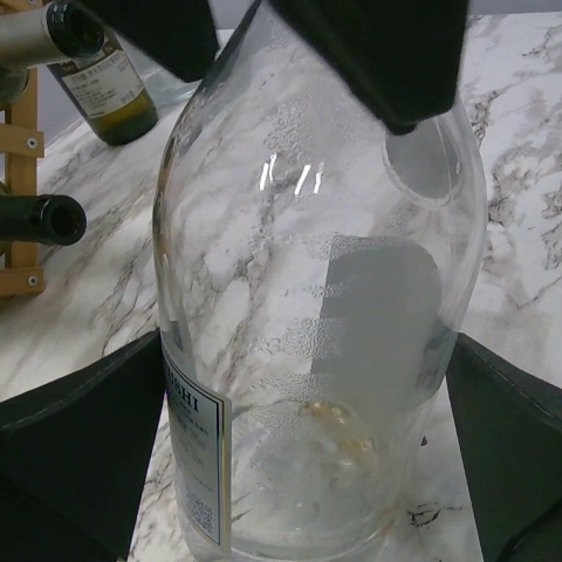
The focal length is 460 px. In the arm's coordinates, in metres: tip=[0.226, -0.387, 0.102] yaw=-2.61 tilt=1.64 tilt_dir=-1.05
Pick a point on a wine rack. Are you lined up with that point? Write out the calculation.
Wine rack: pixel (15, 137)
Where the gripper would land if it went straight down: (362, 457)
Gap right in the image ≈ -0.228 m
Gap up in the image ≈ 0.221 m
Image right, in the arm's axes = (cos(yaw), sin(yaw)) = (cos(-2.61), sin(-2.61)) = (-0.862, -0.507)
Image up, in the arm's axes = (-sin(yaw), cos(yaw)) = (0.507, -0.862)
Move = gap right × image right + gap up × image up = -0.228 × (-0.862, -0.507) + 0.221 × (0.507, -0.862) = (0.309, -0.075) m
New position = tip + move = (0.226, -0.387) + (0.309, -0.075) = (0.535, -0.462) m
Distance to move = √(0.309² + (-0.075)²) = 0.318 m
Lined up (within 0.02 m)? 0.318 ≥ 0.02, so no
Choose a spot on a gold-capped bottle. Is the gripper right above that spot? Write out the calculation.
Gold-capped bottle: pixel (104, 87)
Where the gripper would land if it went straight down: (362, 457)
Gap right in the image ≈ -0.232 m
Gap up in the image ≈ 0.375 m
Image right, in the arm's axes = (cos(yaw), sin(yaw)) = (cos(-2.61), sin(-2.61)) = (-0.862, -0.507)
Image up, in the arm's axes = (-sin(yaw), cos(yaw)) = (0.507, -0.862)
Move = gap right × image right + gap up × image up = -0.232 × (-0.862, -0.507) + 0.375 × (0.507, -0.862) = (0.390, -0.206) m
New position = tip + move = (0.226, -0.387) + (0.390, -0.206) = (0.616, -0.593) m
Distance to move = √(0.390² + (-0.206)²) = 0.441 m
Lined up (within 0.02 m)? 0.441 ≥ 0.02, so no
